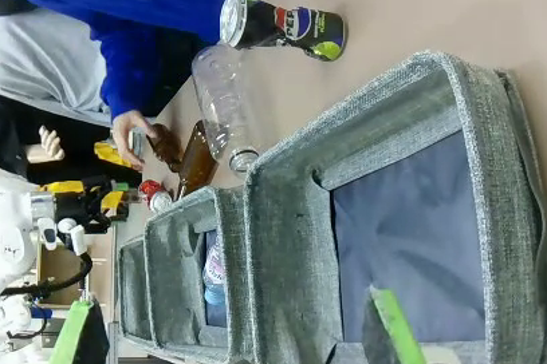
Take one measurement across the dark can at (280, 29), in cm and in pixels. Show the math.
Physical size ≈ 13.9 cm
Opposite edges: (220, 17), (345, 42)
Size in pixels = √((345 - 220)² + (42 - 17)²) = 127 px
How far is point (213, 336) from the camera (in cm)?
73.5
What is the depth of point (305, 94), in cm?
58.6
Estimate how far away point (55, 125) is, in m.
1.339
